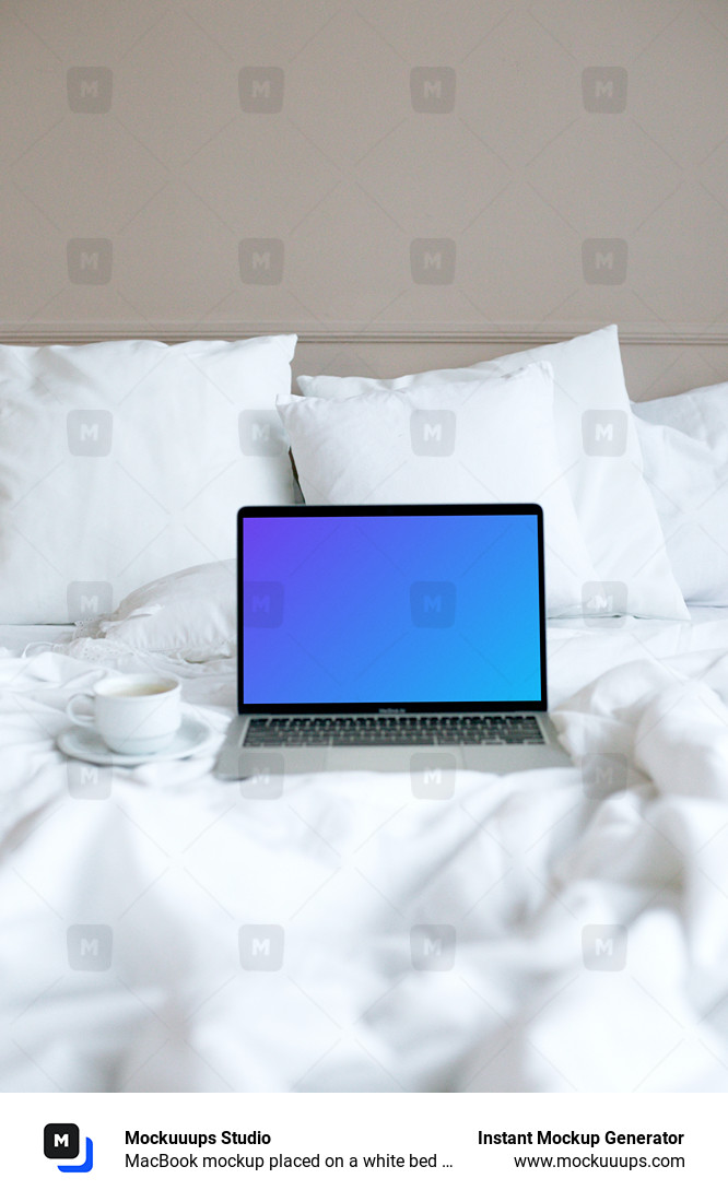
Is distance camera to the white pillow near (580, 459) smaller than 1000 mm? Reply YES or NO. NO
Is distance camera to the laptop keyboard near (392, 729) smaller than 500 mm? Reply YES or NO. NO
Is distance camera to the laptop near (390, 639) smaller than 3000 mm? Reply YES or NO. YES
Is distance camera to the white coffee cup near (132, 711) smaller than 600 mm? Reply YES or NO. NO
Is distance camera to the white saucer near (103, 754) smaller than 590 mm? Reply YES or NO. NO
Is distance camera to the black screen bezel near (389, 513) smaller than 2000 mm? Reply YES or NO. YES
